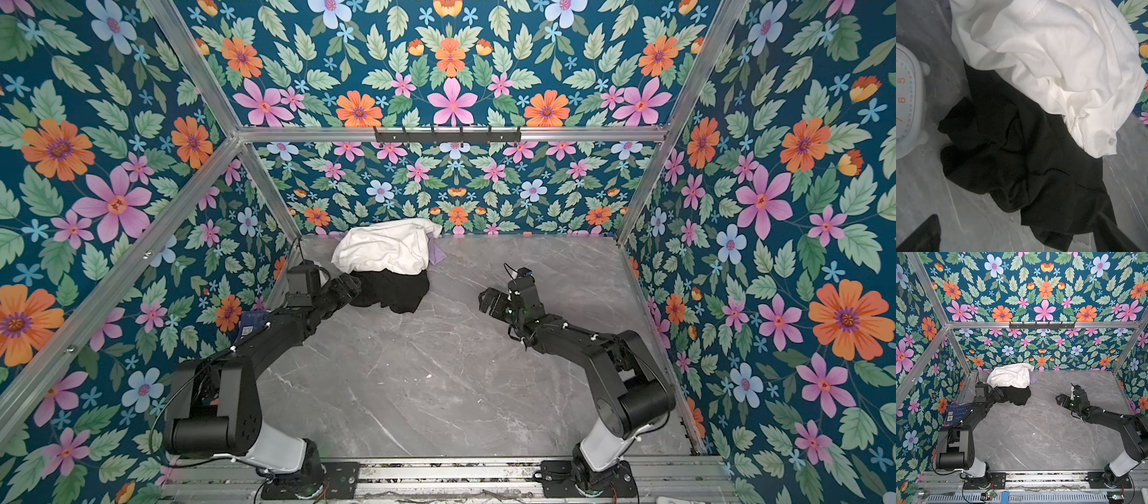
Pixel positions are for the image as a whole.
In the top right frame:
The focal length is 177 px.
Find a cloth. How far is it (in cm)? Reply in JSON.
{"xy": [1009, 155], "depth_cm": 20.2}
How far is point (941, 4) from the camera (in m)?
0.233
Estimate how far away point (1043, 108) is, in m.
0.217
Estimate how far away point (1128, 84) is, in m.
0.277
